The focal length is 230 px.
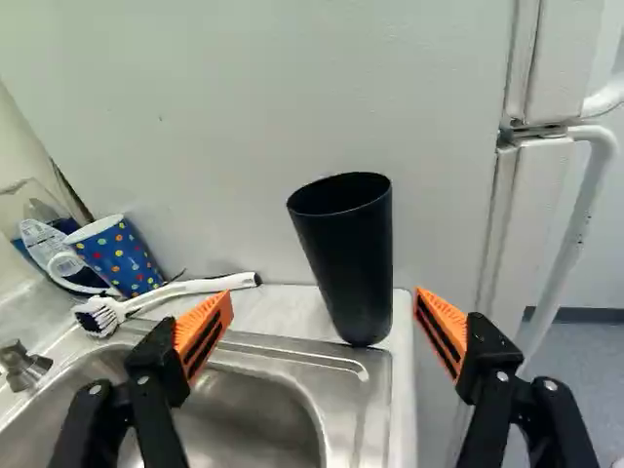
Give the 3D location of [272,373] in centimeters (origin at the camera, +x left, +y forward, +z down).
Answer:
(5.2, 25.1, 14.1)

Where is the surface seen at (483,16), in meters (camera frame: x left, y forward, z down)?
(-0.116, 0.160, -0.162)

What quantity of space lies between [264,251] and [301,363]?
0.167 meters

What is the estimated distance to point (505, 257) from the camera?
0.249m

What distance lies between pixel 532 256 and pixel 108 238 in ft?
1.853

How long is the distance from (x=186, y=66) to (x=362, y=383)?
14.35 inches

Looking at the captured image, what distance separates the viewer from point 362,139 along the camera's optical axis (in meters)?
0.229

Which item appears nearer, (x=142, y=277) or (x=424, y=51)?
(x=424, y=51)

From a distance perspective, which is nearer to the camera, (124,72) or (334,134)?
(334,134)

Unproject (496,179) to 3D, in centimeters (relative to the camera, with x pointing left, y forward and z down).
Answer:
(-16.4, 21.5, -5.9)

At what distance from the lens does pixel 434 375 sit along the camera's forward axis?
38.9cm

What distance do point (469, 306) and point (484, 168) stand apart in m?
0.180

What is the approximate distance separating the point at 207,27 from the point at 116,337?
42.5 cm

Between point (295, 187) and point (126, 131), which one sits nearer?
point (295, 187)

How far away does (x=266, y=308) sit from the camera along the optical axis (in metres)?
0.334

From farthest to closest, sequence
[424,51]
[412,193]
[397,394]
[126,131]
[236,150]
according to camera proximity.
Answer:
[126,131], [236,150], [412,193], [397,394], [424,51]

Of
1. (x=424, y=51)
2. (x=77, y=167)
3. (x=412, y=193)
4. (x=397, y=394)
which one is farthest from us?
(x=77, y=167)

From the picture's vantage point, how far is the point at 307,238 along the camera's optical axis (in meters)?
0.184

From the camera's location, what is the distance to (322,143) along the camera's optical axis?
0.241 m

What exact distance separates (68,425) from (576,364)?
1.454 meters

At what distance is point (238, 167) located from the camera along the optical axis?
28.6 cm

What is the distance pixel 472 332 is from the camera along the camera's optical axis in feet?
0.390

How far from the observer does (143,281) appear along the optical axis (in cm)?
41.2
